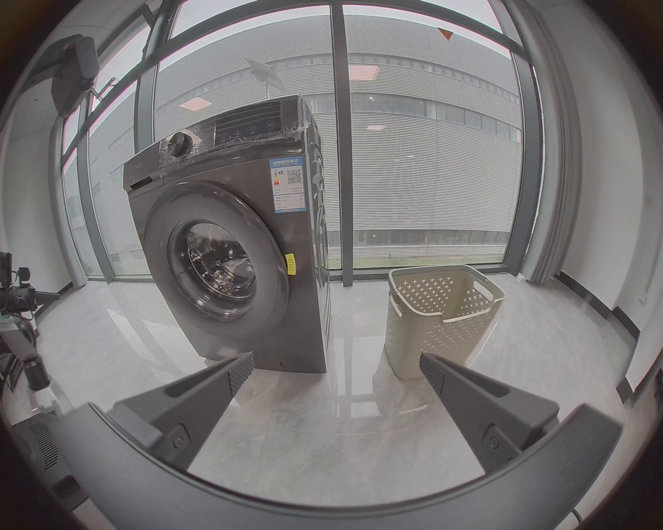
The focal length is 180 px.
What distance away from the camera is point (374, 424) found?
1.453 feet

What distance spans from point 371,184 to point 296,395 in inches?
44.78

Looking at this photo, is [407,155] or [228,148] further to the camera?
[407,155]

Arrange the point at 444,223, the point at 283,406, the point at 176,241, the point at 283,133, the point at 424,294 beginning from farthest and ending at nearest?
the point at 444,223 > the point at 424,294 > the point at 283,406 > the point at 176,241 > the point at 283,133

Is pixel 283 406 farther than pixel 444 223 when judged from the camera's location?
No

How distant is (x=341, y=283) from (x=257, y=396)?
2.769 feet

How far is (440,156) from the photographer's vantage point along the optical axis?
36.45 inches

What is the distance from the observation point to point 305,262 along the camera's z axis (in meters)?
0.410

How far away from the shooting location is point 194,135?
27.6 cm

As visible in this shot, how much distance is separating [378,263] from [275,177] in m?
1.095

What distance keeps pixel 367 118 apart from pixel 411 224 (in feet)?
2.378

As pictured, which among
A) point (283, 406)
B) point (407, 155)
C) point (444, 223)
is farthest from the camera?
point (444, 223)

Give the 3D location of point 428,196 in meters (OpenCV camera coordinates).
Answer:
(0.630, -0.448, 1.060)

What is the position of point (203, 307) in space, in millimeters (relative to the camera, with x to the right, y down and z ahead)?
(-421, 142, 504)

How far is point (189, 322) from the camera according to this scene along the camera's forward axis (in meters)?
0.542

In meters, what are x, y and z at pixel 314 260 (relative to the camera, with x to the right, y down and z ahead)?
(-0.041, -0.009, 0.413)

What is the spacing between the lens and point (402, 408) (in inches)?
18.94

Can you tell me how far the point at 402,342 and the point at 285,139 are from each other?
0.622m

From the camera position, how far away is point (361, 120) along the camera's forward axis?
0.843 metres

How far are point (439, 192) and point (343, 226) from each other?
2.290 feet

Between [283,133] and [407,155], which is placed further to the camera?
[407,155]

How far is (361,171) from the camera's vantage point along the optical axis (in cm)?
99.3

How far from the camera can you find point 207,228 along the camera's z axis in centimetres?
43.8
